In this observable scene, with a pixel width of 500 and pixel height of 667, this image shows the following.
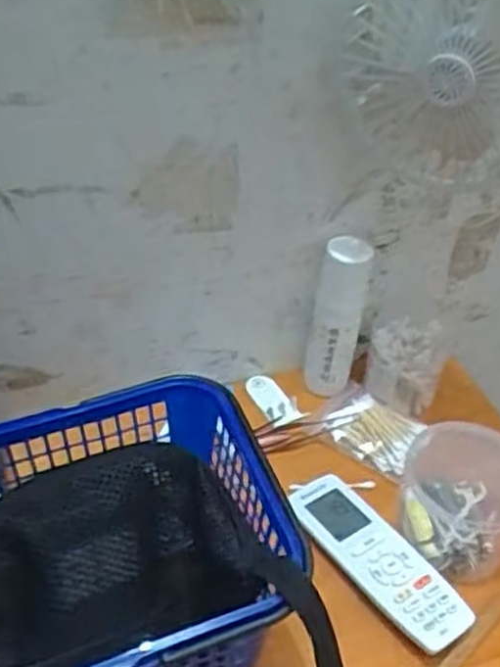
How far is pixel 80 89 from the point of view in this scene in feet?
1.564

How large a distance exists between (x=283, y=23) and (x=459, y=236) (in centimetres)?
27.2

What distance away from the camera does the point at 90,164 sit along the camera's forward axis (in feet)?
1.685

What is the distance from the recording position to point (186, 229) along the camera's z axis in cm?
57.1

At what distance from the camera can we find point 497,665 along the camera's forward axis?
0.500m

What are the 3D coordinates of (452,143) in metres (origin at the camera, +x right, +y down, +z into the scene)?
(0.134, -0.125, 0.484)

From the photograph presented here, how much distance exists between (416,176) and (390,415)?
24.5cm

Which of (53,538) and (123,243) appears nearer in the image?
(53,538)

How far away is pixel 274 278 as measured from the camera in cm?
62.8

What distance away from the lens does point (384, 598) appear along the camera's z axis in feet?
1.682

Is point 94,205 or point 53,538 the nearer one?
point 53,538

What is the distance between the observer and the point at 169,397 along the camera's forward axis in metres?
0.500

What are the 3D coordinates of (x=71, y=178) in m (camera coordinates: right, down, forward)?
(-0.122, -0.106, 0.515)

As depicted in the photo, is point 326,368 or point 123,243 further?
point 326,368

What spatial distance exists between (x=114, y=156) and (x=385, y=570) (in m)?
0.348

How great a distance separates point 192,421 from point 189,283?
141 mm

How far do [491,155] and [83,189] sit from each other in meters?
0.283

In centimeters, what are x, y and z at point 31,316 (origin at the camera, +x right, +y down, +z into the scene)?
(-16.9, -1.3, 58.1)

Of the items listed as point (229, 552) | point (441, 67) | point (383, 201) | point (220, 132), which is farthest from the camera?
point (383, 201)

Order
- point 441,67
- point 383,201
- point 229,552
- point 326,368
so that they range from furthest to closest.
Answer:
point 326,368 → point 383,201 → point 441,67 → point 229,552

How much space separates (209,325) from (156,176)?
154mm

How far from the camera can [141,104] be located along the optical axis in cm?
49.4

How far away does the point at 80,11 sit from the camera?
0.434 meters
